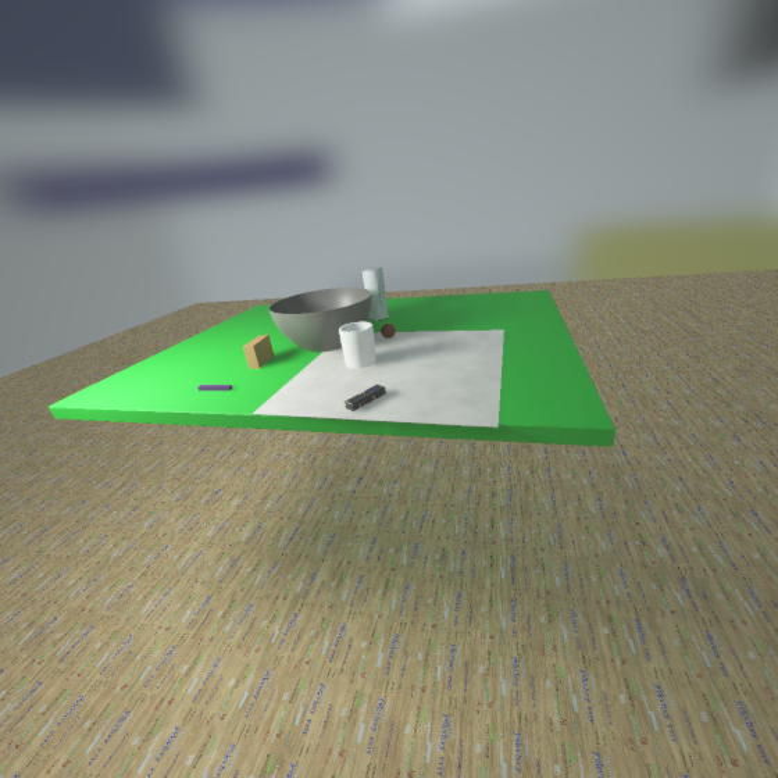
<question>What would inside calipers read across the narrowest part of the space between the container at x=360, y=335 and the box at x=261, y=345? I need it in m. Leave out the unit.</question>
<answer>0.185</answer>
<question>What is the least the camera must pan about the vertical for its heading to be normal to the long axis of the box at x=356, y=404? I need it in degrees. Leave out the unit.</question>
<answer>44</answer>
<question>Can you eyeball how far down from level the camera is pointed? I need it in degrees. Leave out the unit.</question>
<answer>26</answer>
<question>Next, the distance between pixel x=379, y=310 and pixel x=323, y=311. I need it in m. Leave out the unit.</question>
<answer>0.275</answer>
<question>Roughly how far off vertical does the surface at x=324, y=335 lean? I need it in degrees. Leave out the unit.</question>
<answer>29</answer>
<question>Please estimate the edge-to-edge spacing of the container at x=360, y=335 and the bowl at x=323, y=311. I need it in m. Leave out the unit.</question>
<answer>0.028</answer>
